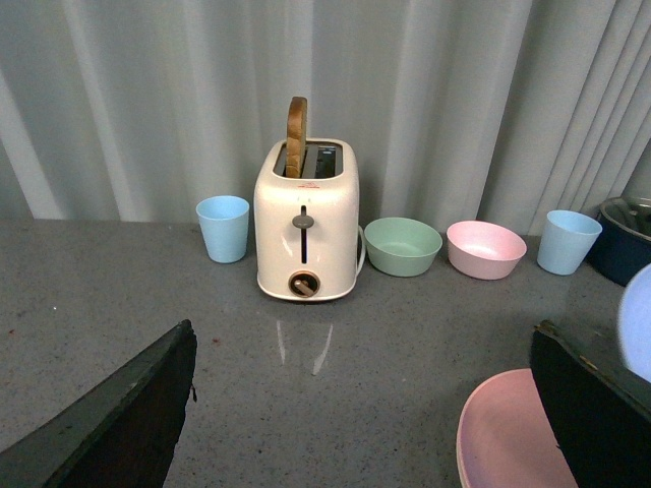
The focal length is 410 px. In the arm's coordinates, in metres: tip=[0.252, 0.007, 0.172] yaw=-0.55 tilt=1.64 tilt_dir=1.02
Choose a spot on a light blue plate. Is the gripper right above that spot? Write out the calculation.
Light blue plate: pixel (634, 320)
Where the gripper would land: below the image
Error right in the image ≈ 0.250 m
Error up in the image ≈ 0.186 m
Image right, in the arm's axes = (cos(yaw), sin(yaw)) = (cos(-0.55), sin(-0.55)) = (0.853, -0.523)
Image up, in the arm's axes = (-sin(yaw), cos(yaw)) = (0.523, 0.853)
Move = error right × image right + error up × image up = 0.250 × (0.853, -0.523) + 0.186 × (0.523, 0.853) = (0.311, 0.028) m
Target = tip + move = (0.252, 0.007) + (0.311, 0.028) = (0.563, 0.035) m
Length of the move = √(0.311² + 0.028²) = 0.312 m
Lined up (within 0.02 m)? 0.312 ≥ 0.02, so no
